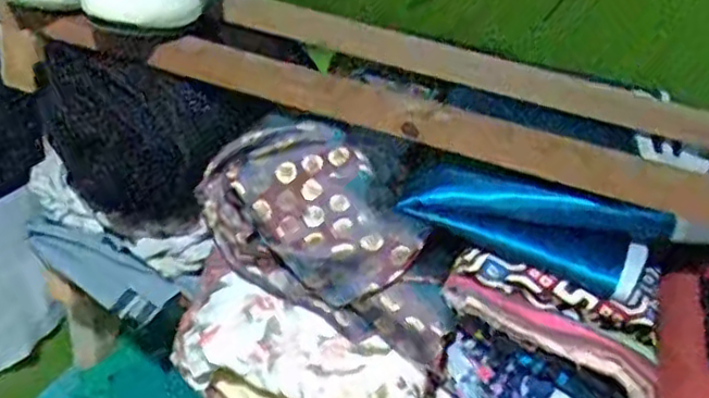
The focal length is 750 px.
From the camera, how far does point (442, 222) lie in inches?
23.14

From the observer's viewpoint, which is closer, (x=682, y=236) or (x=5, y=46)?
(x=682, y=236)

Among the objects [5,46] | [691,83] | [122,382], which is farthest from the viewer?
[691,83]

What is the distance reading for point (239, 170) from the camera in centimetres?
57.7

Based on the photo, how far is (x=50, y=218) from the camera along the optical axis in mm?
737

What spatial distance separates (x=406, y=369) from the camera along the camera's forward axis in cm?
61.5

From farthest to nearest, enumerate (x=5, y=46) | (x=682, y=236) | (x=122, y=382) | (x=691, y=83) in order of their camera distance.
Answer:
(x=691, y=83)
(x=122, y=382)
(x=5, y=46)
(x=682, y=236)

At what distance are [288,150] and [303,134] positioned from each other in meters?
0.019

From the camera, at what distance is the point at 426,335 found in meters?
0.582

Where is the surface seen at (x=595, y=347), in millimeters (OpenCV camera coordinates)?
(182, 112, 566)

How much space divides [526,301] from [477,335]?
0.047 meters

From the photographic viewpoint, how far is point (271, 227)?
1.888 feet

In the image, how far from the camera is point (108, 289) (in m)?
0.728

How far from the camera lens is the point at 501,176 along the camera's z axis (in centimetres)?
57.2

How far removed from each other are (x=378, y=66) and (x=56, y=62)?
1.002 ft

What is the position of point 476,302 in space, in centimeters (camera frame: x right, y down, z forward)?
(9.5, 8.1, 58.3)

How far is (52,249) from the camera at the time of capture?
2.422 ft

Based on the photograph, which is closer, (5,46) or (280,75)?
(280,75)

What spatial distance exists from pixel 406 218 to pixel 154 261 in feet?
0.850

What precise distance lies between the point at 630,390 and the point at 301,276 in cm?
26.3

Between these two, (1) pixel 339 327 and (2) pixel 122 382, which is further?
(2) pixel 122 382

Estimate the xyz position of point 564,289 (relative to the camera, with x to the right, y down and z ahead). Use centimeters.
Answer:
(15.9, 6.9, 56.7)

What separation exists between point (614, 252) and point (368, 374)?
0.215m
